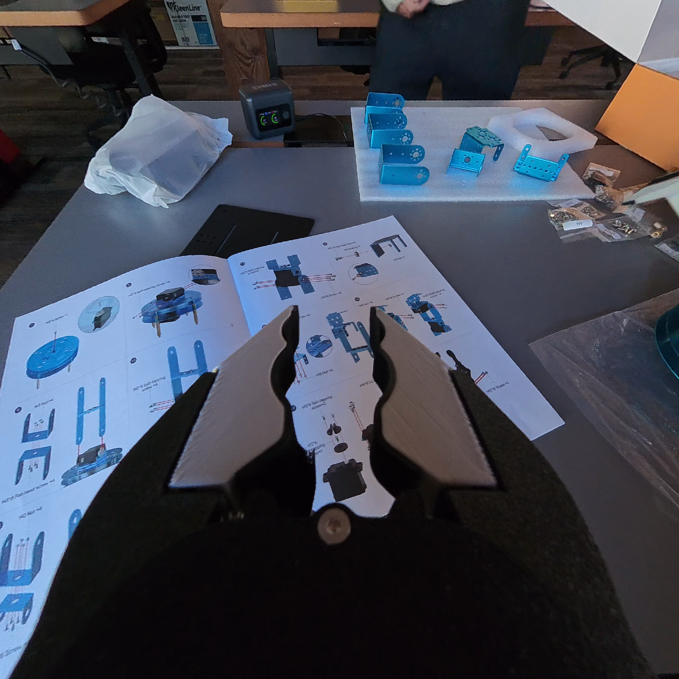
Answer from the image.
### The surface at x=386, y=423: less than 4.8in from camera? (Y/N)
Y

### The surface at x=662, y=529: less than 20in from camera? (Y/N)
Y

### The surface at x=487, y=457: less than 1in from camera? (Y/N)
N

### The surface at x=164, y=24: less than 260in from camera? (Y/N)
Y

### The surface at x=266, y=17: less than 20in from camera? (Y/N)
N

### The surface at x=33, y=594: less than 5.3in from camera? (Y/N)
N

